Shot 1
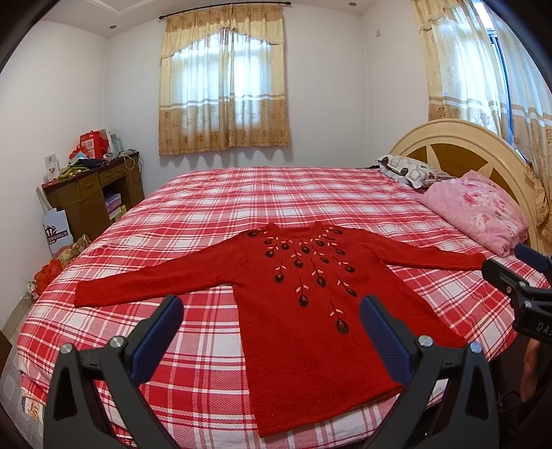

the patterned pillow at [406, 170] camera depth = 1111mm
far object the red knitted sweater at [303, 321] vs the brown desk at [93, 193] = The brown desk
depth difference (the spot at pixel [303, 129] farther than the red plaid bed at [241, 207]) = 1330mm
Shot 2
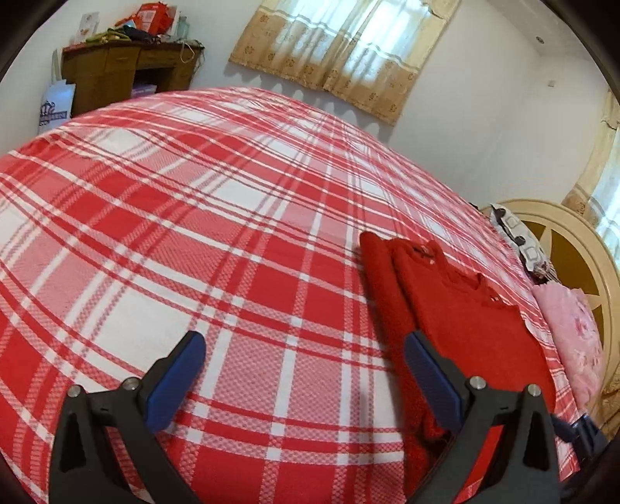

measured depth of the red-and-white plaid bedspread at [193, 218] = 172mm
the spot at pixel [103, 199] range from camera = 135mm
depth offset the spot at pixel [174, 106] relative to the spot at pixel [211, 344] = 190mm
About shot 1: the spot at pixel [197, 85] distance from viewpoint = 1764mm
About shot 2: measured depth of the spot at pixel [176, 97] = 366mm
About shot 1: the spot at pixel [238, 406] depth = 209mm
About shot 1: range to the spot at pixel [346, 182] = 1116mm
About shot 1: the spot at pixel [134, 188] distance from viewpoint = 2043mm
